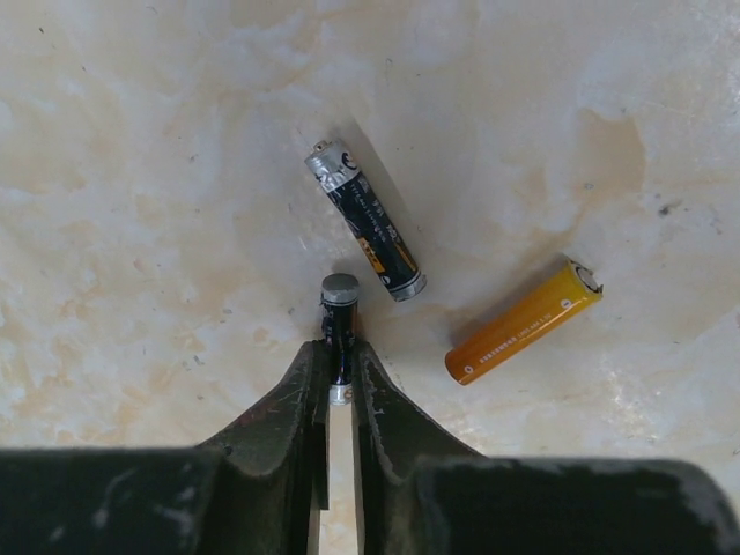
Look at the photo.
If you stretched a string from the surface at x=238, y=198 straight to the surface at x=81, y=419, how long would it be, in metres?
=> About 0.146 m.
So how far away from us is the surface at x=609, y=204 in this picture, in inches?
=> Roughly 4.3 in from the viewpoint.
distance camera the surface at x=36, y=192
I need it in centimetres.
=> Estimated at 15.0 cm.
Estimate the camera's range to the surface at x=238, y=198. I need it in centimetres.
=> It's 13.3 cm away.
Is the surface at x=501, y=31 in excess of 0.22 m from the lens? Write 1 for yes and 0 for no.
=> 0
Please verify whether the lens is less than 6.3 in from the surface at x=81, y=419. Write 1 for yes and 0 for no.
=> 0
